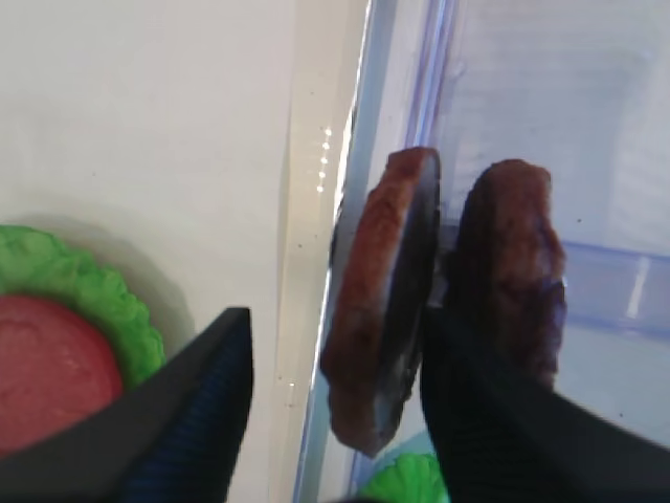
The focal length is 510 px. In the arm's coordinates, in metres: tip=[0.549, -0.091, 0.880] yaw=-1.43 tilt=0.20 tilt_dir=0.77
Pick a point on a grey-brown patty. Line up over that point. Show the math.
Grey-brown patty: pixel (381, 305)
Going straight down, the gripper lands at: (336, 340)
Offset right in the picture ≈ 0.010 m
Offset up in the picture ≈ 0.010 m
Picture right, in the arm's axes = (cos(yaw), sin(yaw)) = (cos(-1.43), sin(-1.43)) = (0.140, -0.990)
Picture up, in the arm's axes = (-sin(yaw), cos(yaw)) = (0.990, 0.140)
Move = offset right * picture right + offset up * picture up = 0.010 * (0.140, -0.990) + 0.010 * (0.990, 0.140) = (0.011, -0.009) m
Goal = tip + move = (0.549, -0.091) + (0.011, -0.009) = (0.560, -0.100) m
Length of the move = sqrt(0.011^2 + (-0.009)^2) = 0.014 m
Already lined up (within 0.02 m)? 0.014 < 0.02, so yes
